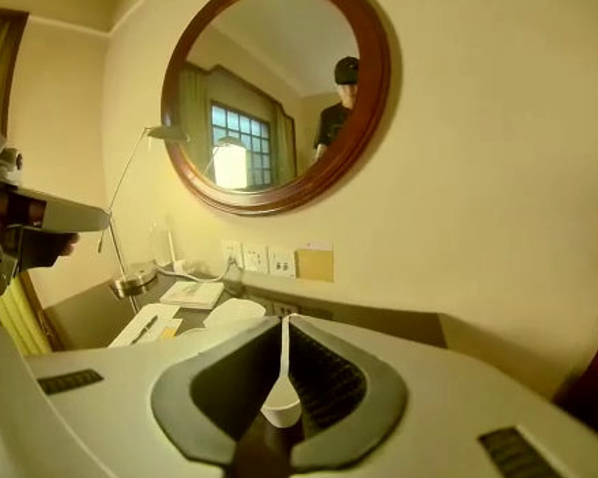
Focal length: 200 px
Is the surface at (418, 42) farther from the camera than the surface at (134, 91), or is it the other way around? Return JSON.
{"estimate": "surface at (134, 91)"}
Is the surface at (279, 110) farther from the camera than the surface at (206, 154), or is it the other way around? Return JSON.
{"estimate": "surface at (206, 154)"}
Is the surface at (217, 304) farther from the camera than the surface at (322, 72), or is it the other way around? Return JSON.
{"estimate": "surface at (217, 304)"}
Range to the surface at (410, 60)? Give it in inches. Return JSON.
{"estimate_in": 12.9}
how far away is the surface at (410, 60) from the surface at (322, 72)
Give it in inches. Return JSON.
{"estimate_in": 8.3}
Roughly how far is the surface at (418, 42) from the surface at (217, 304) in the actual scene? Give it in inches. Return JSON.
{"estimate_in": 33.6}
